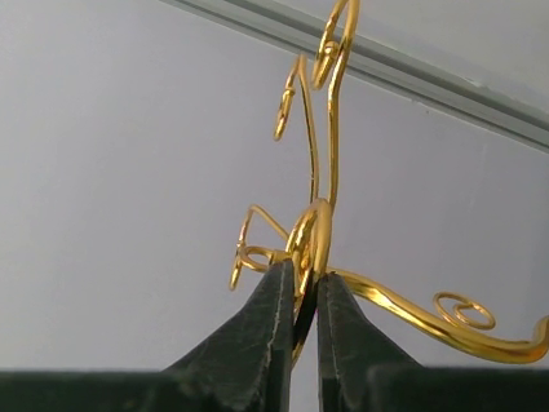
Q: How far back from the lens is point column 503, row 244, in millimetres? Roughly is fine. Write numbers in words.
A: Five hundred ninety-three millimetres.
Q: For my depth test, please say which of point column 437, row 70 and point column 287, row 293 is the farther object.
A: Point column 437, row 70.
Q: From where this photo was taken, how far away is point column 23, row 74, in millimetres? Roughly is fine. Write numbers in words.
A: Five hundred twenty-eight millimetres.
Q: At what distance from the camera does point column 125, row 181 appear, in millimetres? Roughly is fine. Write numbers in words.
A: Five hundred thirty-three millimetres.
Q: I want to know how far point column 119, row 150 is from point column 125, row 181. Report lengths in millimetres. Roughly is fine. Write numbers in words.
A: Thirty millimetres.
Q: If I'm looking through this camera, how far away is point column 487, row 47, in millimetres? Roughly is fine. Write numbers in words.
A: Five hundred two millimetres.
